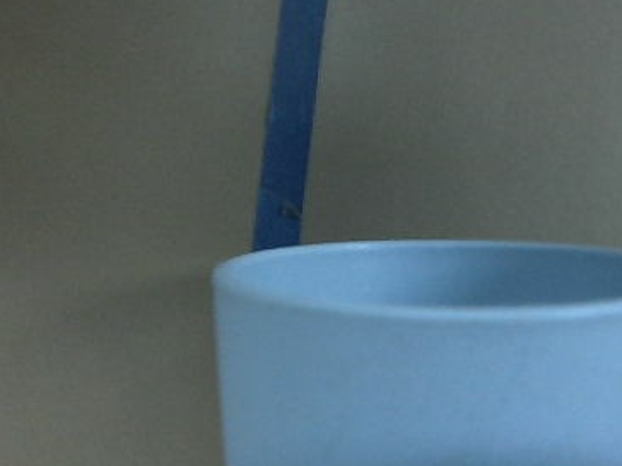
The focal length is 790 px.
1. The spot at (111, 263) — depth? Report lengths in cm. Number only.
17.4
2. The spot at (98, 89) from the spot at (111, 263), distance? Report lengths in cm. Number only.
3.7
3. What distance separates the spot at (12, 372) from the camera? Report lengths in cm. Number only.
17.3
